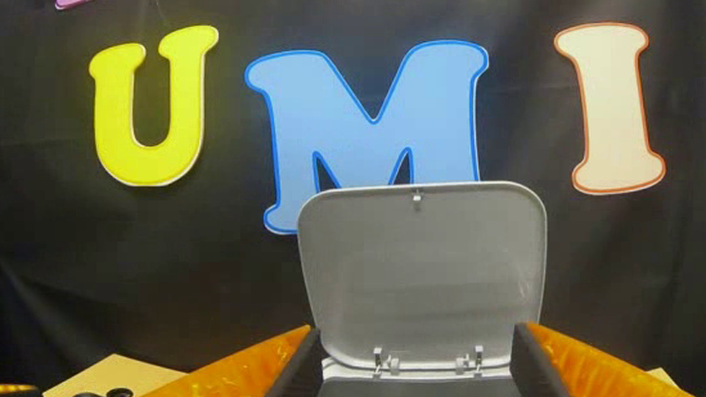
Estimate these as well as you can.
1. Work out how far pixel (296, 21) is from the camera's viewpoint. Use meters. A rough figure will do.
about 0.54 meters
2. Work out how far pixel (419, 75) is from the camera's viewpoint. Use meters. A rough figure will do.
about 0.52 meters
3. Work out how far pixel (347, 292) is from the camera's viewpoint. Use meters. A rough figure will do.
about 0.32 meters
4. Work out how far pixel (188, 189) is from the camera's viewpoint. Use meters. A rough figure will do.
about 0.60 meters
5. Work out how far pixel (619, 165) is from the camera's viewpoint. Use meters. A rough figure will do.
about 0.50 meters
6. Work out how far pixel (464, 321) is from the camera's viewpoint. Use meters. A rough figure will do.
about 0.31 meters
